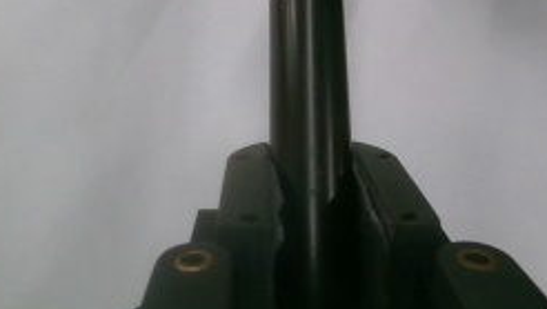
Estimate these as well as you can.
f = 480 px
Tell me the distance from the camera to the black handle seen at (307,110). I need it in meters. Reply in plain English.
From the lens, the black handle seen at (307,110) is about 0.088 metres away.

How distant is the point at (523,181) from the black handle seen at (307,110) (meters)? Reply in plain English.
The 3D distance between the black handle seen at (307,110) and the point at (523,181) comes to 0.132 metres.

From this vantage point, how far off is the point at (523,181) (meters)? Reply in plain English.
The photo places the point at (523,181) at a depth of 0.184 metres.

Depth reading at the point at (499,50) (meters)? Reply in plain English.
The camera is separated from the point at (499,50) by 0.218 metres.

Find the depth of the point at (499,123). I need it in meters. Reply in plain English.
The point at (499,123) lies at roughly 0.196 metres from the camera.

